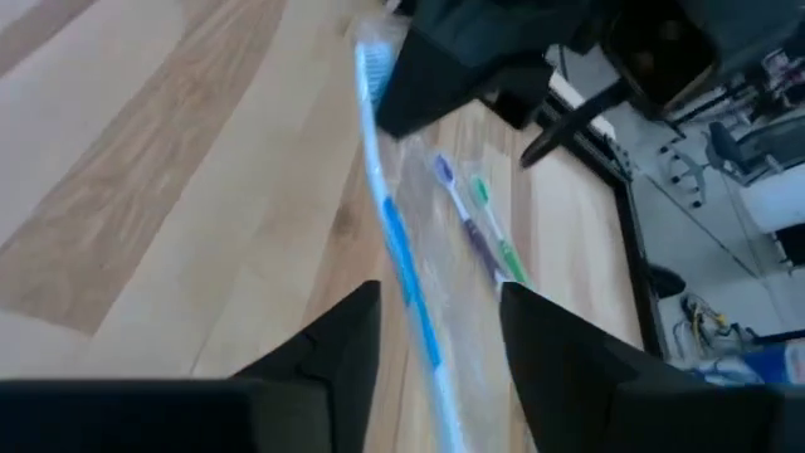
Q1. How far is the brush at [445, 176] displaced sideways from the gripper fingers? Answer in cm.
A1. 2.7 centimeters to the right

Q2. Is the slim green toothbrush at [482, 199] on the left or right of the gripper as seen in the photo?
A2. right

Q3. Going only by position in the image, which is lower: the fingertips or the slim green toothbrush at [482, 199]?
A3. the fingertips

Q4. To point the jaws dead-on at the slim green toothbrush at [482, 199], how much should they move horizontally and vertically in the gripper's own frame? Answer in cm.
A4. 6.0 centimeters to the right; 4.9 centimeters down

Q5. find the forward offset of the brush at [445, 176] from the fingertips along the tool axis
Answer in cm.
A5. 25.2 centimeters

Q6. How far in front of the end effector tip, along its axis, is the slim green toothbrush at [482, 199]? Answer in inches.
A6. 10.1 inches

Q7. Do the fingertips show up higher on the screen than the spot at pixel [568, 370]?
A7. yes

